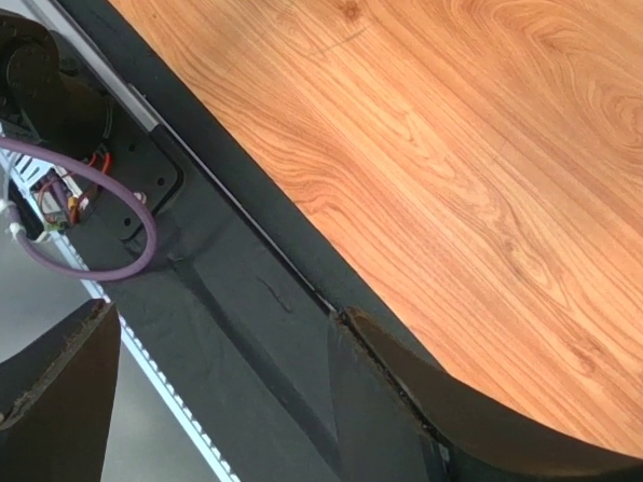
**Question:** In this picture, how far from the camera is the spot at (x=598, y=441)?
**Answer:** roughly 0.380 meters

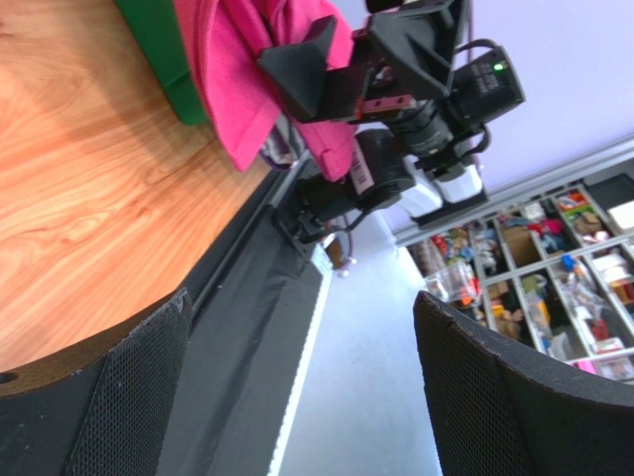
**Question:** In this picture, how far from the camera is the spot at (x=113, y=322)?
**Answer:** roughly 0.260 meters

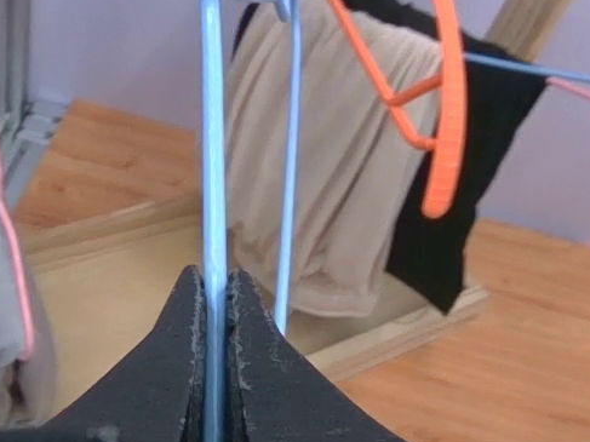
**Question:** In this picture, how far from the camera is the spot at (x=543, y=205)?
**Answer:** roughly 0.996 meters

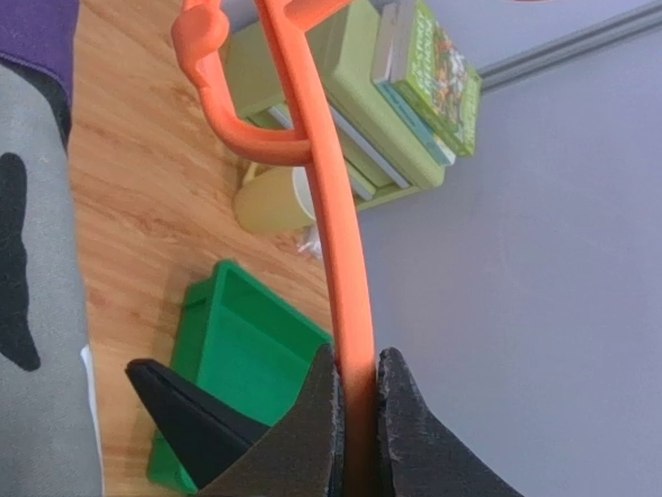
**Question:** In this picture, how far from the camera is the spot at (x=258, y=346)?
**Answer:** roughly 0.893 meters

